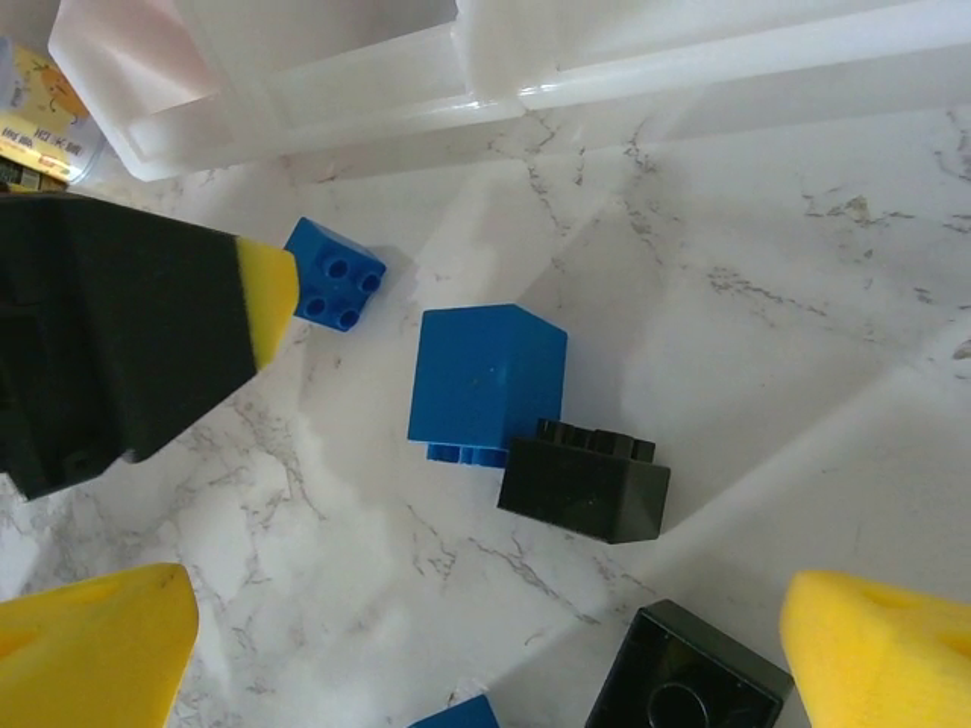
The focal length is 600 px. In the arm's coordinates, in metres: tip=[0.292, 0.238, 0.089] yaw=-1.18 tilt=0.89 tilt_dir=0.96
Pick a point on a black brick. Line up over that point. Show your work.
Black brick: at (583, 481)
Where the gripper would land: (654, 578)
Offset right in the image ≈ -0.003 m
Offset up in the image ≈ 0.022 m
Image right, in the arm's axes = (cos(yaw), sin(yaw)) = (cos(-1.18), sin(-1.18)) = (0.381, -0.925)
Image up, in the arm's axes = (-sin(yaw), cos(yaw)) = (0.925, 0.381)
Move = offset right × image right + offset up × image up = -0.003 × (0.381, -0.925) + 0.022 × (0.925, 0.381) = (0.019, 0.011) m
New position = tip + move = (0.292, 0.238) + (0.019, 0.011) = (0.311, 0.249) m
Distance to move = √(0.019² + 0.011²) = 0.022 m
Lined up before the move (within 0.02 m)? 0.022 ≥ 0.02, so no
